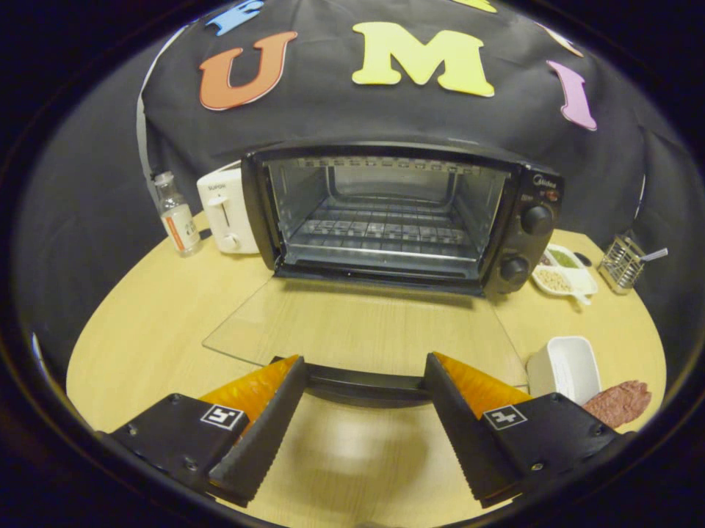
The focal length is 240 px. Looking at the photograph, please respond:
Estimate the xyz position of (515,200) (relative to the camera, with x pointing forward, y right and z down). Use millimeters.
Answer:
(187, 160, -74)

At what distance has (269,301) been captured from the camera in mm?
291

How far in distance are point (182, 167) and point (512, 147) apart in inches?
36.78

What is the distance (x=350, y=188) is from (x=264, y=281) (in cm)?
25.8

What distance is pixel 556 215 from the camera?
0.176 meters

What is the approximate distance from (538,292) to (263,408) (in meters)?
0.373

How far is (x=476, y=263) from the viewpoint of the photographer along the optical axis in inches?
10.38

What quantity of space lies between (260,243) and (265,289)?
0.077 m

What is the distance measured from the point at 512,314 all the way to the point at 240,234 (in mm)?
416

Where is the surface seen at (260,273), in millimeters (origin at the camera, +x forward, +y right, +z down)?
(345, -142, 17)

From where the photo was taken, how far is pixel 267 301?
0.291 m

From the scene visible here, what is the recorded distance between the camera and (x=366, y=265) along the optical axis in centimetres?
28.8

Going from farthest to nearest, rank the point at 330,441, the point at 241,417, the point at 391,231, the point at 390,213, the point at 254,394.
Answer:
the point at 390,213 → the point at 391,231 → the point at 330,441 → the point at 254,394 → the point at 241,417

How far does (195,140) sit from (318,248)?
1.997 ft

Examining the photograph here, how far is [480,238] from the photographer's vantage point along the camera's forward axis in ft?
0.835

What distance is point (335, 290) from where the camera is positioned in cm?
30.9

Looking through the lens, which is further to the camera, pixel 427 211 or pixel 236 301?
pixel 427 211

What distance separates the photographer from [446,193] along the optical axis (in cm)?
40.7

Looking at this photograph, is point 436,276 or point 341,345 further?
point 436,276

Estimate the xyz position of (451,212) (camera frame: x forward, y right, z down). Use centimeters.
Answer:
(38.2, 17.2, -10.5)

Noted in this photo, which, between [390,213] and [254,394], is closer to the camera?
[254,394]

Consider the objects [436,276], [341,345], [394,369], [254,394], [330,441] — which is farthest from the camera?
[436,276]

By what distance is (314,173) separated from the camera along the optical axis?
1.166ft
